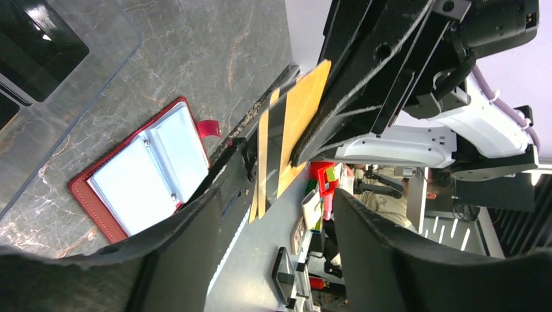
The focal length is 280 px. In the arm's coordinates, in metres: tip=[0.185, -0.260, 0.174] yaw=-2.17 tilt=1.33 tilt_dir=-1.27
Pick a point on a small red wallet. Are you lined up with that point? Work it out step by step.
Small red wallet: pixel (207, 128)
Where the gripper would land if lowered straight down: (268, 191)
Offset right in the picture ~ 0.161 m, ignoring height (the point only appears left of the landing spot because of the viewpoint)
Offset up in the picture ~ 0.050 m
Picture right, in the arm's axes = (cos(yaw), sin(yaw)) = (cos(-2.17), sin(-2.17)) = (-0.564, -0.826)
Picture up, in the arm's axes = (-sin(yaw), cos(yaw)) = (0.826, -0.564)
Move = offset right * picture right + offset up * picture up = 0.161 * (-0.564, -0.826) + 0.050 * (0.826, -0.564) = (-0.050, -0.161) m
Goal = tip + move = (0.185, -0.260) + (-0.050, -0.161) = (0.135, -0.421) m
Distance to move = sqrt((-0.050)**2 + (-0.161)**2) = 0.169 m
Lined up (within 0.02 m)? 0.169 >= 0.02, so no
